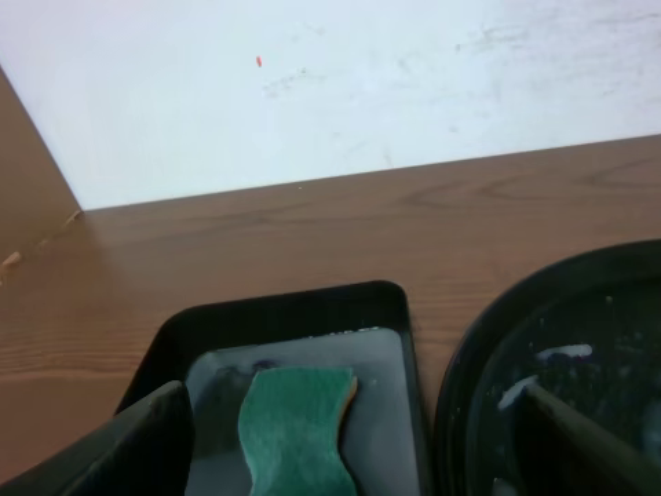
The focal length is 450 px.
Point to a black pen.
The camera can't see the black pen from here.
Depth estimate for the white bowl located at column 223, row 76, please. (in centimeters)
I don't see any white bowl in this image.
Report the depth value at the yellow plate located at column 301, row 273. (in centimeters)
I don't see any yellow plate in this image.
